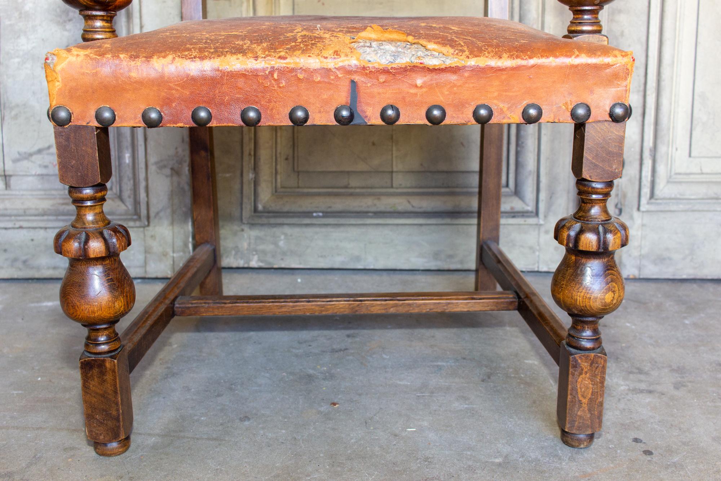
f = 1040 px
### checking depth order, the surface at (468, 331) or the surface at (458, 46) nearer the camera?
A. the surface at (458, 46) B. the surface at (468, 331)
A

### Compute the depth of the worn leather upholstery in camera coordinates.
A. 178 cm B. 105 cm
B

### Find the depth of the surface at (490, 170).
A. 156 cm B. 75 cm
A

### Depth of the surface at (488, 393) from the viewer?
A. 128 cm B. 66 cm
A

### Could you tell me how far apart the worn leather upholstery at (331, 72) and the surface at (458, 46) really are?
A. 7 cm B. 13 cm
B

